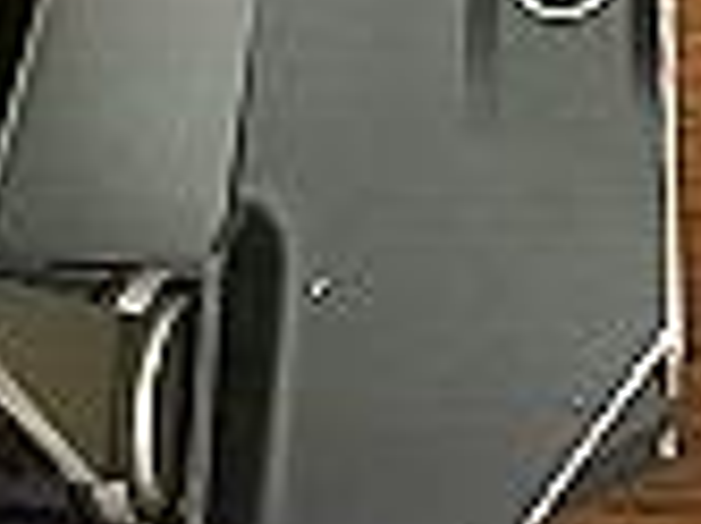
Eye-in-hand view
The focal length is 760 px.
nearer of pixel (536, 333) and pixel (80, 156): pixel (536, 333)
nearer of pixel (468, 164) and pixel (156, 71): pixel (468, 164)
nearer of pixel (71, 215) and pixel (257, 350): pixel (257, 350)
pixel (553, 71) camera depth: 42.5 cm
